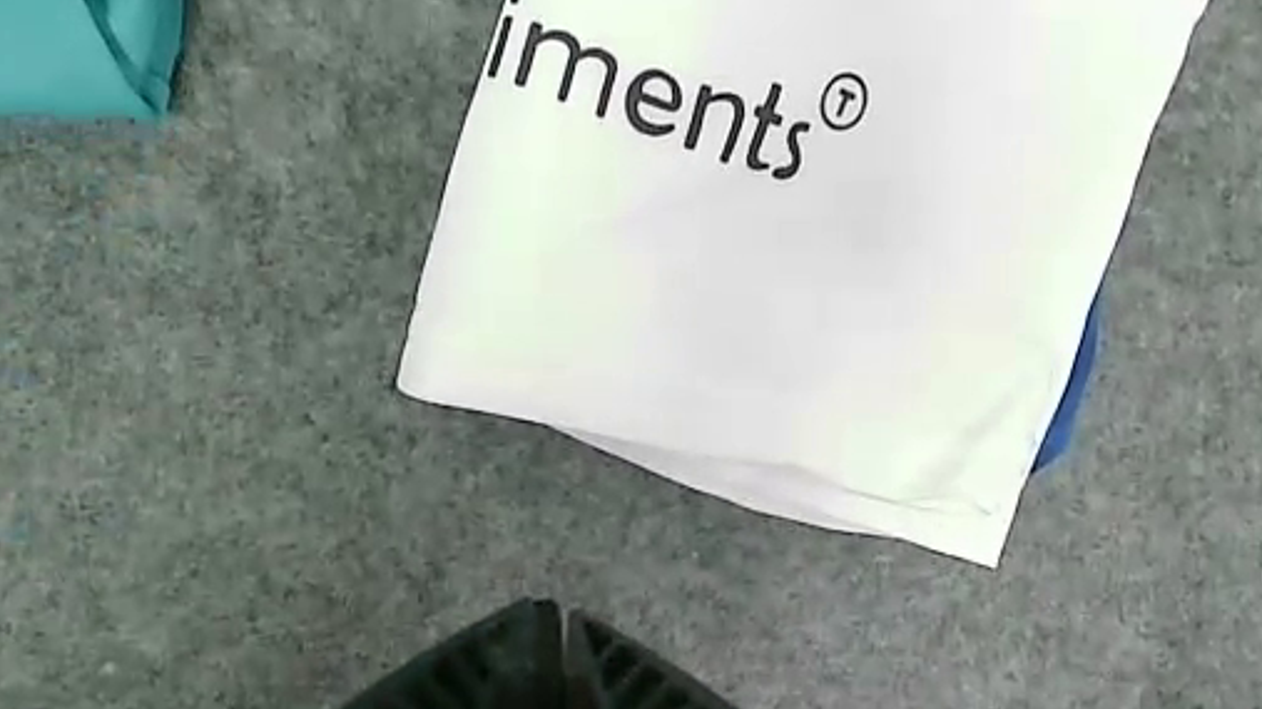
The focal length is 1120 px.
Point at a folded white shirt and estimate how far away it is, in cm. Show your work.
Location: (812, 232)
Edges: (494, 31), (1122, 226)
Size in pixels = √((1122 - 494)² + (226 - 31)²) = 658 px
True size ≈ 14.0 cm
Depth = focal length × true size / size in pixels = 1120 × 14.0 / 658 = 23.8 cm
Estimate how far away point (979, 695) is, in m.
0.302
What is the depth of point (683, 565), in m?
0.279
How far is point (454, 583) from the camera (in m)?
0.266
